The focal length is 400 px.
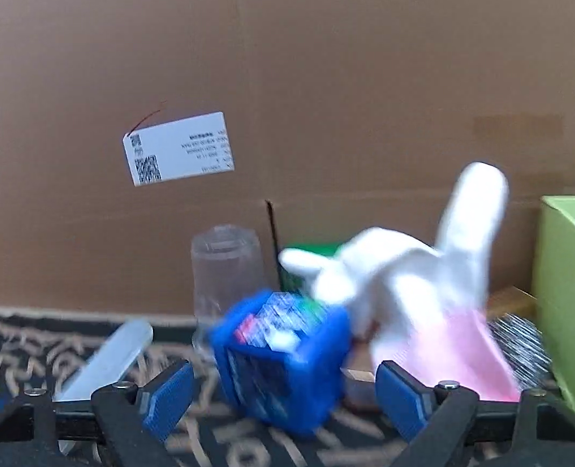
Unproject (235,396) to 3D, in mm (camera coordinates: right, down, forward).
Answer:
(-29, 89, 205)

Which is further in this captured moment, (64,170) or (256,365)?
(64,170)

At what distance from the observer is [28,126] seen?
0.281 meters

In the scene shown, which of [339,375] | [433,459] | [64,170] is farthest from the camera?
[64,170]

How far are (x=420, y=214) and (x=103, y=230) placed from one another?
247 millimetres

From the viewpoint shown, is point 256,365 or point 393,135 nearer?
point 256,365

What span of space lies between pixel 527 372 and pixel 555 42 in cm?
21.3

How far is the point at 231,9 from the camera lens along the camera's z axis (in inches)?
9.09

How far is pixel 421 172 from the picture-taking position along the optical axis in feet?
0.837

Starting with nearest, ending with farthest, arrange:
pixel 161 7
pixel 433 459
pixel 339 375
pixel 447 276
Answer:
pixel 433 459 < pixel 447 276 < pixel 339 375 < pixel 161 7

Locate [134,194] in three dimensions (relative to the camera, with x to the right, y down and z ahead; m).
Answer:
(-0.116, -0.031, 0.290)

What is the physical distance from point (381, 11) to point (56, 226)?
0.307 meters

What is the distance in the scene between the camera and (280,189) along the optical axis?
27.4 cm

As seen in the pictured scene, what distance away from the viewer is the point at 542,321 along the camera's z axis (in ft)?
0.749

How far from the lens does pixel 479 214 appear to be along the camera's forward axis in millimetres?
171

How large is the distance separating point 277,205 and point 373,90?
10.2 centimetres

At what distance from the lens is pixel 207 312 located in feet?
0.896

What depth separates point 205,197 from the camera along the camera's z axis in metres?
0.283

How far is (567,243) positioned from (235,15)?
0.247 meters

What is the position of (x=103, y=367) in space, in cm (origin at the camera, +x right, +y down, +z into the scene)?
(-13.4, 9.5, 25.7)

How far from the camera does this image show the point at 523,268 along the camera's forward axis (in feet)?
0.871

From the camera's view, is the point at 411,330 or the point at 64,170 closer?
the point at 411,330

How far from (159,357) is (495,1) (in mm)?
339
